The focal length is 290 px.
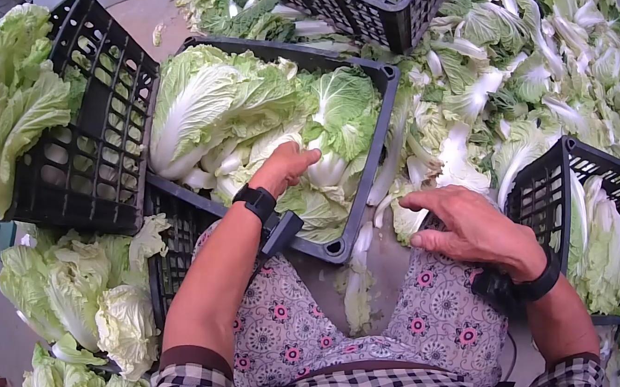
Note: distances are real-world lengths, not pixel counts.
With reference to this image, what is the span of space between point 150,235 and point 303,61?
0.424m

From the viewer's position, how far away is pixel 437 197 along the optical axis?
275 millimetres

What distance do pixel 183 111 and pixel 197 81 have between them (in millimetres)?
55

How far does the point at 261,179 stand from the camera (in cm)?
35.7

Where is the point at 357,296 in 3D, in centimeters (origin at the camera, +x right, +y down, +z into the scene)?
(10.7, 23.5, 61.8)

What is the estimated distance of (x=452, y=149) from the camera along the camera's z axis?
63.3 cm

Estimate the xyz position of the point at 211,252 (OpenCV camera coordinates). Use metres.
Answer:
(-0.099, 0.061, 0.274)

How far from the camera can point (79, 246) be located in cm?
32.9

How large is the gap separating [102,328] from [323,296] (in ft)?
1.546

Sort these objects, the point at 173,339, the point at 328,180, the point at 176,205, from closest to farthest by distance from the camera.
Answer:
the point at 173,339
the point at 328,180
the point at 176,205

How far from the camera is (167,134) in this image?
0.443 metres

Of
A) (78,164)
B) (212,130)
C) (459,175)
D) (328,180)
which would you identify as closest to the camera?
(78,164)

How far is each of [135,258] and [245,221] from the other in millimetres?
280

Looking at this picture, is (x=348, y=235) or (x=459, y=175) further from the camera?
(x=459, y=175)

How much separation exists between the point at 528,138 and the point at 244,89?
716mm

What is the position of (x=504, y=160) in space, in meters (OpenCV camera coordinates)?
(0.504, -0.080, 0.614)

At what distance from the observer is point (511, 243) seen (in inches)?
8.77

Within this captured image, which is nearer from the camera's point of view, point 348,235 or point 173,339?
point 173,339

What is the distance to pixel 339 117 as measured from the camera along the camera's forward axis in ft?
1.572

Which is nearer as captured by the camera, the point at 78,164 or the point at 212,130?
the point at 78,164

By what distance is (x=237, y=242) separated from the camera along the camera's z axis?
29.7cm

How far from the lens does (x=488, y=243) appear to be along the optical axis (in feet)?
0.764

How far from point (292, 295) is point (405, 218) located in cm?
33.9
